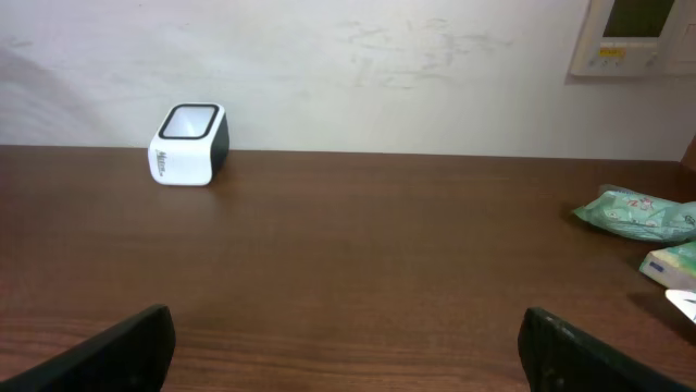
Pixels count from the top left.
> Based on this wrist cam shot, is the teal packet seen at (642, 217) left of where the TCP is now? True or false?
False.
> Along the direction of approach, how far does the teal packet seen at (642, 217) lie ahead of the tips? (Unit: cm) Round it. Write numbers in words.
Twenty-seven centimetres.
